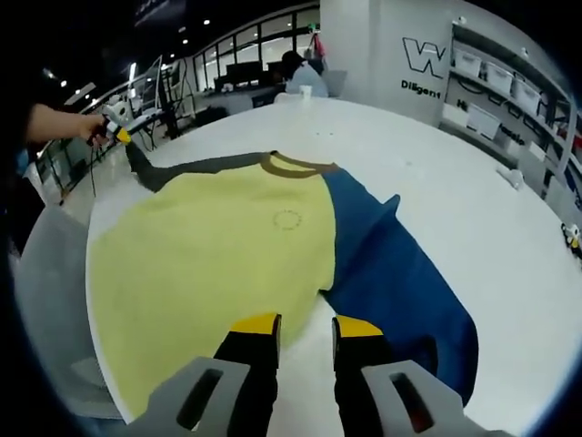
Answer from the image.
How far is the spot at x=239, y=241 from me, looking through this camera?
Maybe 0.206 m.
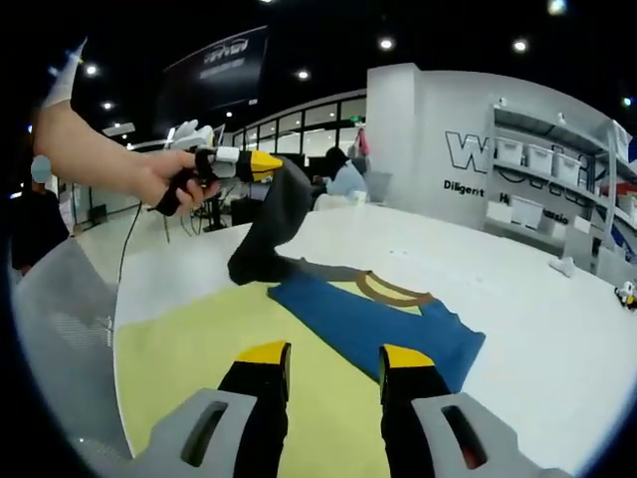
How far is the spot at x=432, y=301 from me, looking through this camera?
Maybe 0.304 m.
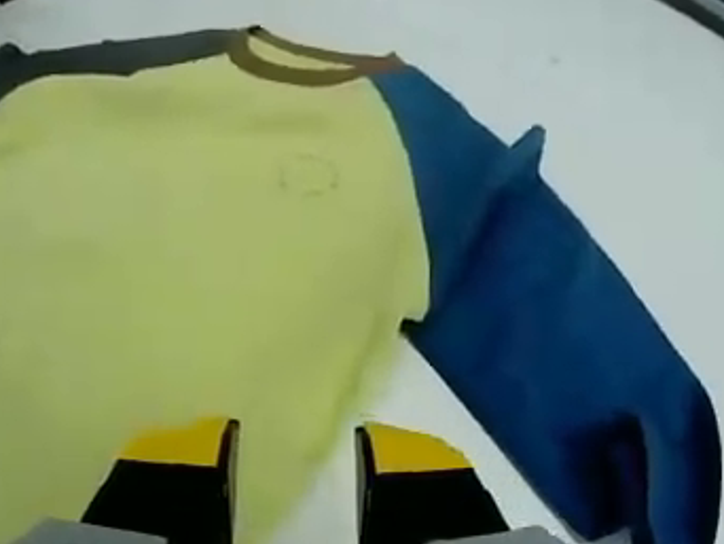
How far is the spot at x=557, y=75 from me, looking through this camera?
Maybe 0.344 m.
